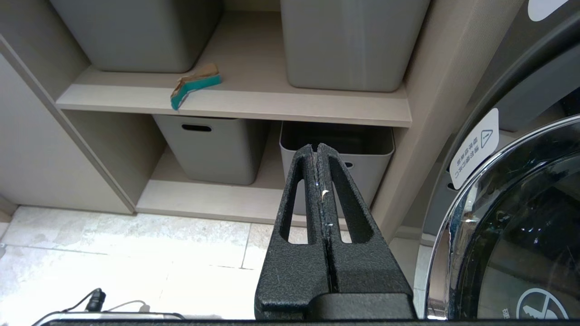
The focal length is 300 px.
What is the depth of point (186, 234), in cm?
89.0
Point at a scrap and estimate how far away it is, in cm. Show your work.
Location: (194, 85)
Opposite edges: (170, 99), (218, 69)
Size in pixels = sqrt((218 - 170)^2 + (99 - 69)^2) = 57 px
True size ≈ 11.4 cm
Distance from the camera = focal length * true size / size in pixels = 300 * 11.4 / 57 = 60.0 cm
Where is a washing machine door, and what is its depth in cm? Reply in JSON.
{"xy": [516, 235], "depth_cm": 27.8}
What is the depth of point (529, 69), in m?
0.26
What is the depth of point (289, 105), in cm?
58.9
